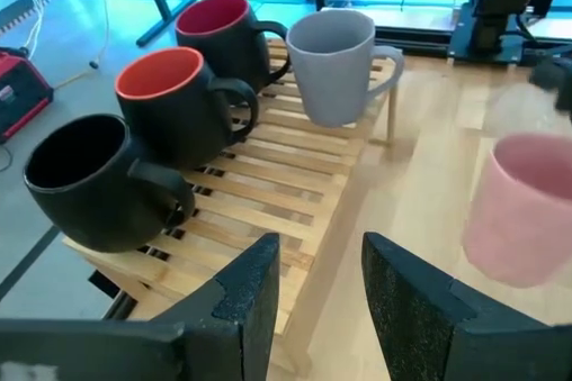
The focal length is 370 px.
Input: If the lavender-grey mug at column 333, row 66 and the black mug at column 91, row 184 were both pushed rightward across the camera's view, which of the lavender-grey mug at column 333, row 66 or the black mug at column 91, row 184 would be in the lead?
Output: the lavender-grey mug
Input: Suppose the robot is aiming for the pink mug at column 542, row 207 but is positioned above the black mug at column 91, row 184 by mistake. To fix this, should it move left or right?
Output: right
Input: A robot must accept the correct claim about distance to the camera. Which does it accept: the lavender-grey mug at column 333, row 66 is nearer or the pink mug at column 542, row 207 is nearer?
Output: the pink mug is nearer
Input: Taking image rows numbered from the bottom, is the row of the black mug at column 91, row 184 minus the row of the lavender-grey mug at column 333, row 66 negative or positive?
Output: negative
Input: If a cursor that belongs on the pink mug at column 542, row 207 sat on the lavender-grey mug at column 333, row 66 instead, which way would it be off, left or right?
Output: left
